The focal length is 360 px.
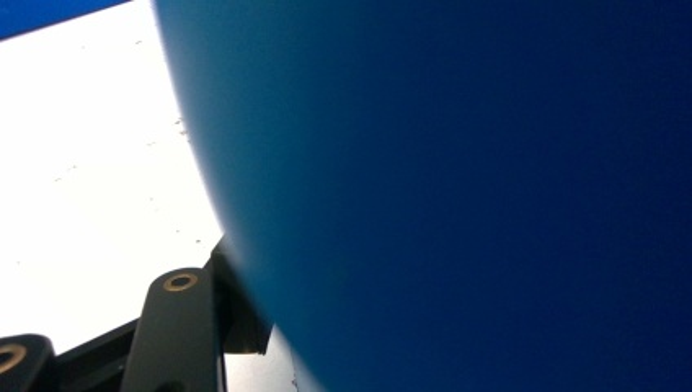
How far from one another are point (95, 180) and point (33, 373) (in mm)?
181

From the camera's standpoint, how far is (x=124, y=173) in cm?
20.7

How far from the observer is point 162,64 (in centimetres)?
27.9

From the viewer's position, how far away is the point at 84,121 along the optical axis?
0.234m

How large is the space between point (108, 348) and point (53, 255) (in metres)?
0.146

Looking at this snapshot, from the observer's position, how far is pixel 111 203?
19.4 cm

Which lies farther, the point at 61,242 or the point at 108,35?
the point at 108,35

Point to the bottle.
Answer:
[456,187]

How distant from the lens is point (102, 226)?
0.606ft

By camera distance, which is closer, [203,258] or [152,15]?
[203,258]

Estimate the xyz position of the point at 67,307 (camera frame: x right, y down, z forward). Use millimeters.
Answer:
(-124, 50, 158)

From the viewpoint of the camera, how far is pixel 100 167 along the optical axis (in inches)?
8.25

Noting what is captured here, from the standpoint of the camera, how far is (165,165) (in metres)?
0.213

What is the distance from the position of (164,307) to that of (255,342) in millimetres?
24

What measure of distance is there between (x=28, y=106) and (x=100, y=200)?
0.371 feet

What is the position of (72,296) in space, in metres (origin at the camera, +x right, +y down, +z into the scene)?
(-0.125, 0.046, 0.161)

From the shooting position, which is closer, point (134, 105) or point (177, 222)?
point (177, 222)

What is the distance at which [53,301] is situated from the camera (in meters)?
0.159
